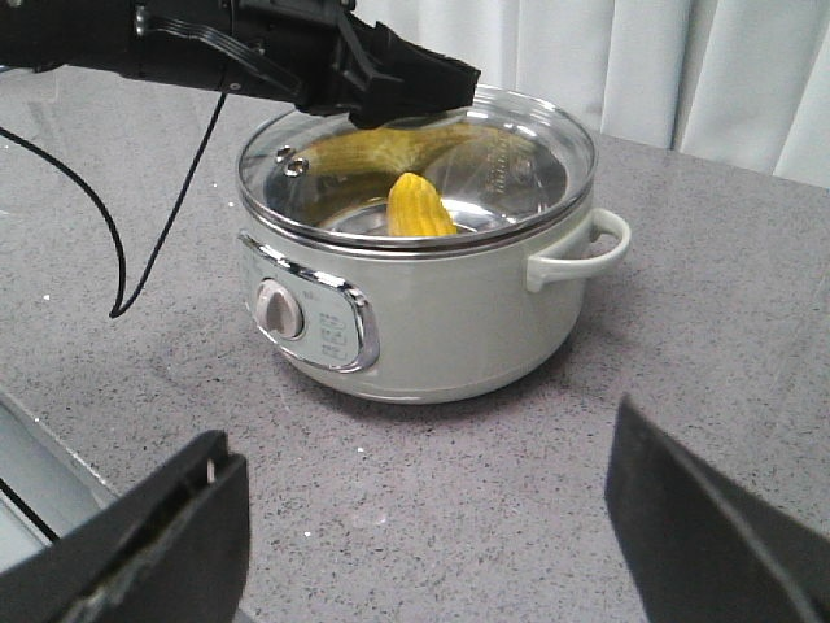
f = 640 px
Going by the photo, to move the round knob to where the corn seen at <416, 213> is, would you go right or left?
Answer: right
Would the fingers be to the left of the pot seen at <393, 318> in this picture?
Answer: no
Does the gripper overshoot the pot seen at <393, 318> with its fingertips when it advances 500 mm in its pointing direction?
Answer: yes
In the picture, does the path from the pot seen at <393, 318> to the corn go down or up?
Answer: up
